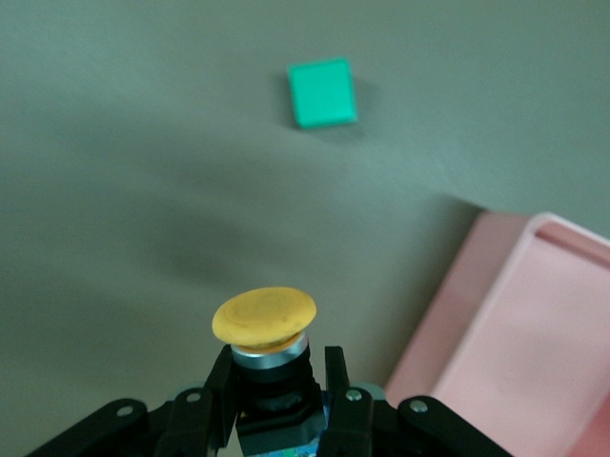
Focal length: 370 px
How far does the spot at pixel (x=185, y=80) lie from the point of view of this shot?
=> Looks like 348 mm.
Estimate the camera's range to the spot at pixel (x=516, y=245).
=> Close to 281 mm.
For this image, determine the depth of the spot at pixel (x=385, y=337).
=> It's roughly 395 mm from the lens.
